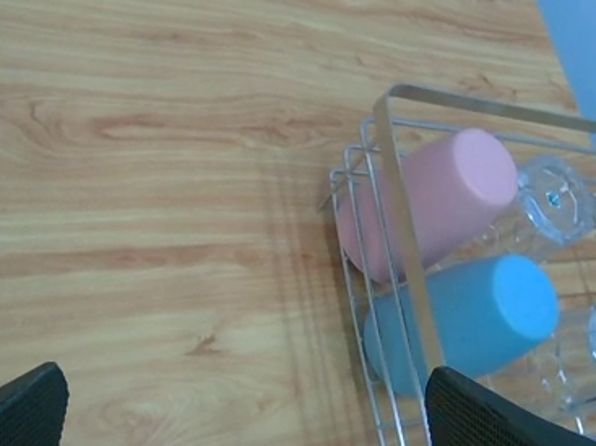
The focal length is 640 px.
Check whether the blue cup at (496, 307) lies right of the TCP. Write 1 for yes and 0 for no.
1
Check whether the pink cup at (460, 180) lies right of the TCP. Write 1 for yes and 0 for no.
1
If the hand keeps moving straight where it points, how far until the fingertips are level with the pink cup at (460, 180)?
211 millimeters
